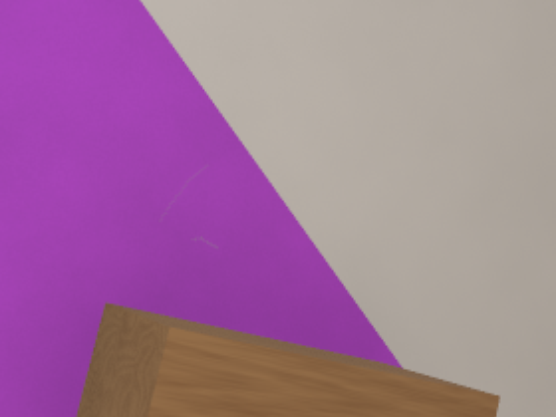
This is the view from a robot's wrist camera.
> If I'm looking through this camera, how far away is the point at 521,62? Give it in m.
0.264 m
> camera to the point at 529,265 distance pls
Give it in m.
0.265 m
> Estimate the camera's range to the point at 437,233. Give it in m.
0.247 m
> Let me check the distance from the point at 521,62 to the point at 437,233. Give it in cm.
7.0 cm
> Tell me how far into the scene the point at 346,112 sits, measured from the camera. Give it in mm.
233 mm
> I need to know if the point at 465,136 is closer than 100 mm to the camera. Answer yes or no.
no
